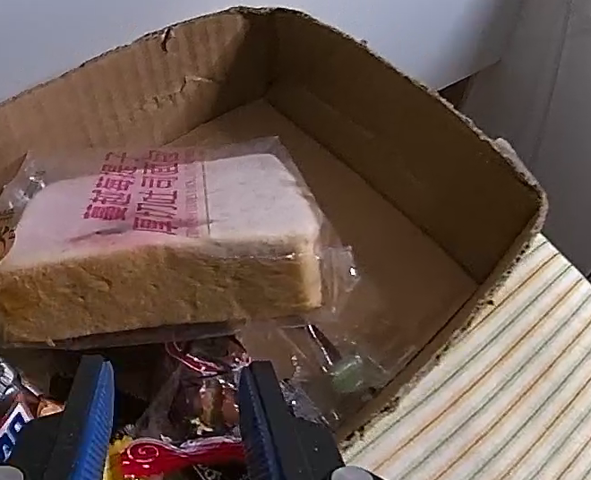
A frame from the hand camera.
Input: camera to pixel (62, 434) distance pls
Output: 85 millimeters
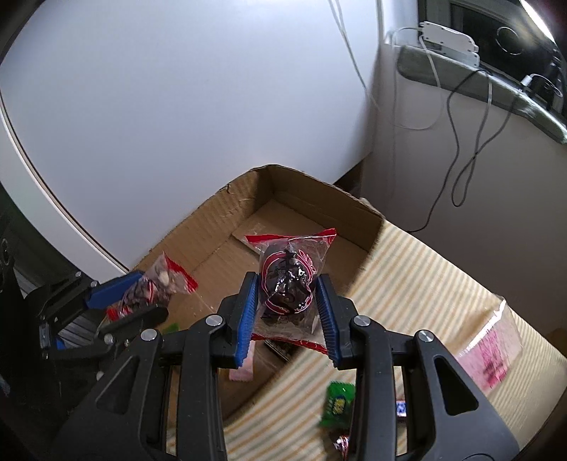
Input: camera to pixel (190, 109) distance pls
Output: 203 millimeters
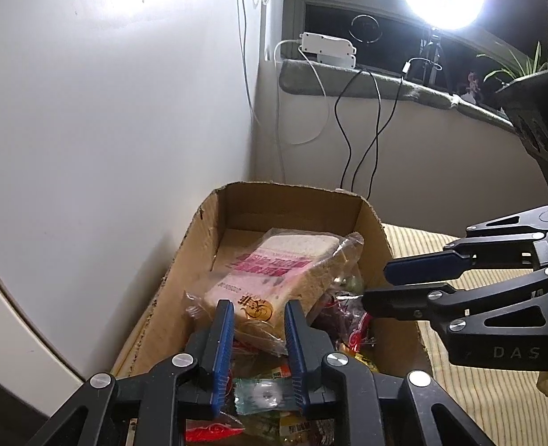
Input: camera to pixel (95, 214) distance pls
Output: 160 millimeters
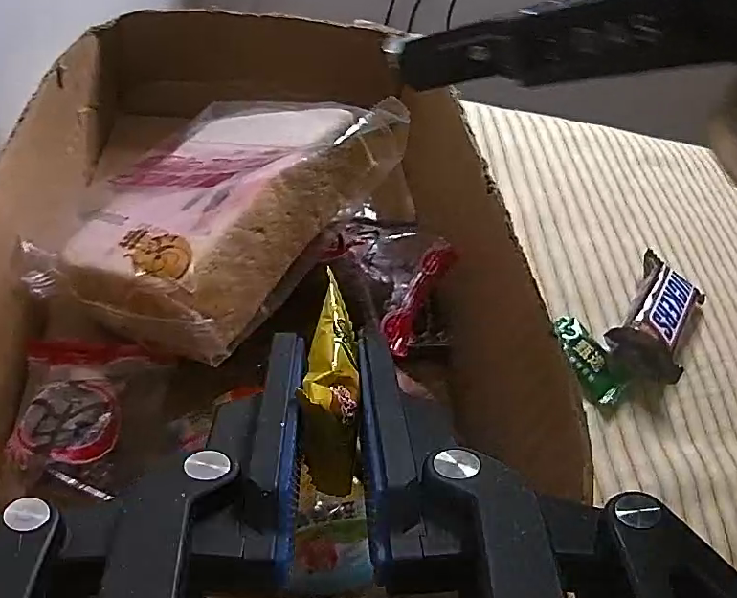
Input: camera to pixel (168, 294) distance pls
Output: 145 millimeters
